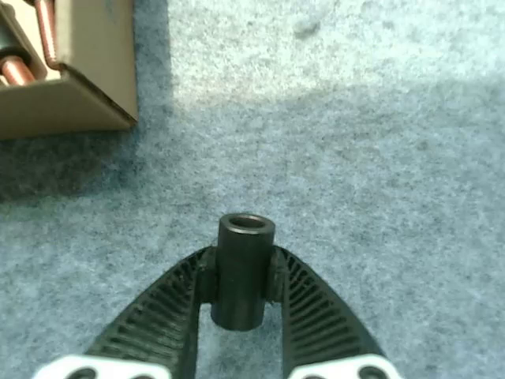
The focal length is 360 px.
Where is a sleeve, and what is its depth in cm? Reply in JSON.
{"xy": [241, 279], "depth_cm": 11.4}
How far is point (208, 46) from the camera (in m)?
0.158
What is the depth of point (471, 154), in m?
0.147
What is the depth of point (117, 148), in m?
0.154
